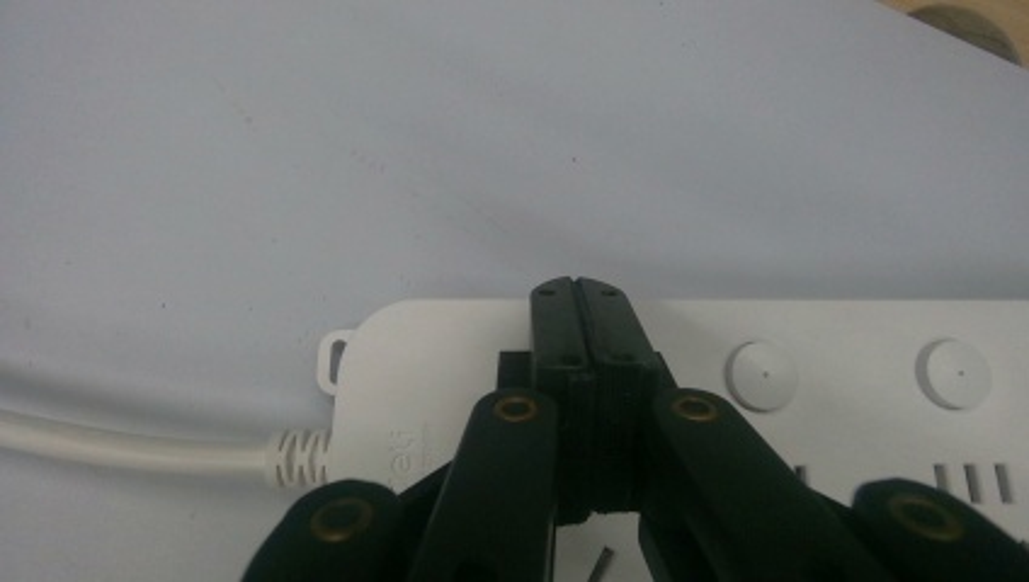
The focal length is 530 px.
<question>With axes x right, y down, z forward, give the vector in centimeters that goes from the camera to the round button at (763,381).</question>
<answer>(5.3, 2.0, 11.2)</answer>
<question>Camera-frame coordinates of the white power strip (x right, y down, z forward), in centimeters?</question>
<answer>(8.2, 1.9, 11.4)</answer>
